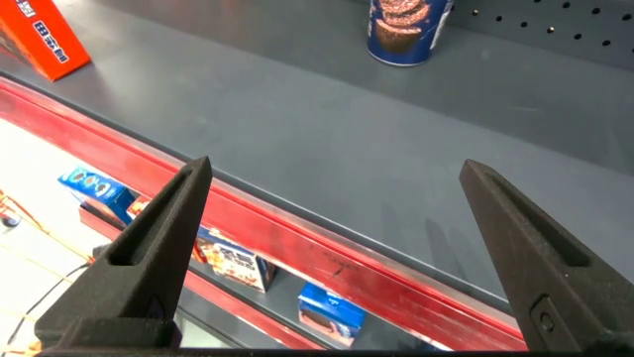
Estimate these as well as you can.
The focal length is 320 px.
Compared with the surface at (155, 71), is the surface at (616, 262) closer to the camera?
[1] Yes
[2] No
1
what is distance of the surface at (627, 99) to the camera
[1] 159 millimetres
[2] 292 millimetres
2
Give me the depth of the surface at (160, 47).
[1] 331 millimetres
[2] 214 millimetres
1
which is nearer, the surface at (602, 19) or the surface at (301, 123)
[1] the surface at (301, 123)
[2] the surface at (602, 19)
1
Quick one: depth of the surface at (213, 110)?
[1] 27 millimetres
[2] 59 millimetres
[3] 127 millimetres
[4] 275 millimetres
4
